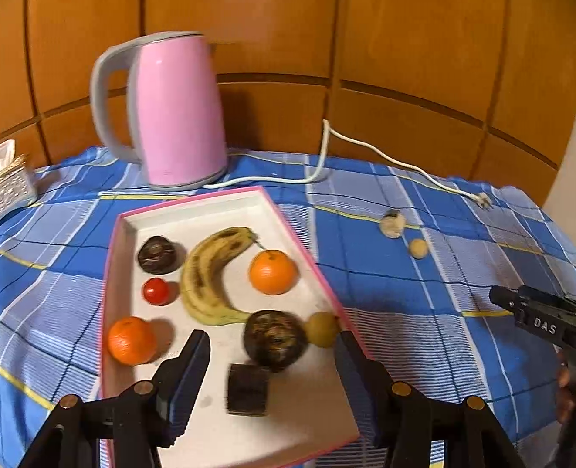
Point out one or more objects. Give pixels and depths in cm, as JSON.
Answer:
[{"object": "dark cut block", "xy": [247, 390], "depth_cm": 13.7}, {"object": "pink tray", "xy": [119, 266], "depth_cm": 23.6}, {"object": "dark fruit", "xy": [158, 255], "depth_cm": 23.9}, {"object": "red tomato", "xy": [157, 291], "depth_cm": 20.9}, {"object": "banana", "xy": [208, 279], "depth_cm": 22.0}, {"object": "yellowish fruit", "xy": [323, 329], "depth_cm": 19.3}]

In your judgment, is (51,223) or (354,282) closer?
(354,282)

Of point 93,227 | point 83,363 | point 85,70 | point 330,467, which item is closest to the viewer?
point 330,467

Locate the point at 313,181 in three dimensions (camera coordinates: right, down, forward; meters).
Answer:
(0.042, -0.086, 0.431)

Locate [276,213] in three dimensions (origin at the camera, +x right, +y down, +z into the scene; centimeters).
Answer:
(-1.3, -2.3, 30.0)

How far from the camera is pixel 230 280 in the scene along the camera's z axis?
249mm

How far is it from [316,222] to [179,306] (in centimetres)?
19.5

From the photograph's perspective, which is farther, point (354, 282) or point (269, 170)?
point (269, 170)

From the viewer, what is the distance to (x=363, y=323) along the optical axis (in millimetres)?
224

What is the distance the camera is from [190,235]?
0.980 feet

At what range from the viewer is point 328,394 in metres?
0.169

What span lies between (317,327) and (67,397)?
172 mm

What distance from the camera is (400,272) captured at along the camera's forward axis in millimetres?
289

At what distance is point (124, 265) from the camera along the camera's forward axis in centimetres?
24.6

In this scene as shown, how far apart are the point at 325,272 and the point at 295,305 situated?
0.054 meters

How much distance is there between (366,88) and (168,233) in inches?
17.84

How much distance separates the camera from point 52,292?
0.214 meters

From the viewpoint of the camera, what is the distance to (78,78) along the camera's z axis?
0.406m
